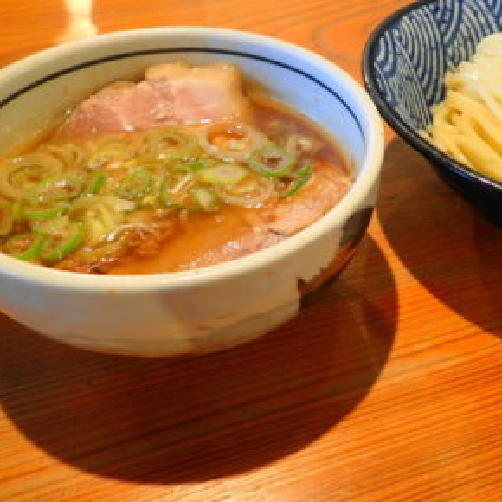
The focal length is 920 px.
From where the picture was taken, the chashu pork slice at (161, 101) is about 36.5 cm away.
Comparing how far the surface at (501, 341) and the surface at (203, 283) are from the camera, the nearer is the surface at (203, 283).
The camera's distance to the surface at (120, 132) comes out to 36.3 cm.
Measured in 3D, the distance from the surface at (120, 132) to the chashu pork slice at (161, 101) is 2.1 cm.
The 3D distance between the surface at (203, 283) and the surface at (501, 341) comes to 12.9 cm.
